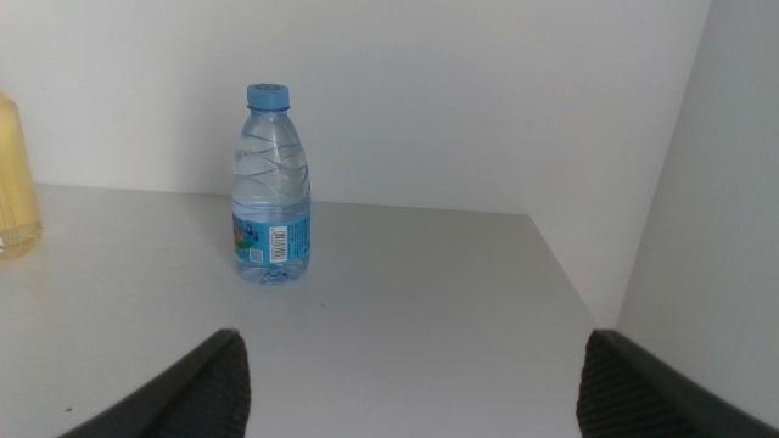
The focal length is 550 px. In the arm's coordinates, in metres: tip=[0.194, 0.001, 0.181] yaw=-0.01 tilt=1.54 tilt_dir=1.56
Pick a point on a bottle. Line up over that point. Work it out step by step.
Bottle: pixel (272, 187)
Going straight down, the gripper lands: below the image
Offset right in the image ≈ -0.100 m
Offset up in the image ≈ 0.338 m
Image right, in the arm's axes = (cos(yaw), sin(yaw)) = (cos(-0.01), sin(-0.01)) = (1.000, -0.010)
Image up, in the arm's axes = (-sin(yaw), cos(yaw)) = (0.010, 1.000)
Move = offset right * image right + offset up * image up = -0.100 * (1.000, -0.010) + 0.338 * (0.010, 1.000) = (-0.097, 0.339) m
Goal = tip + move = (0.194, 0.001) + (-0.097, 0.339) = (0.097, 0.340) m
Distance to move = sqrt((-0.097)^2 + 0.339^2) = 0.353 m
Lined up before moving (within 0.02 m)? 0.353 >= 0.02, so no
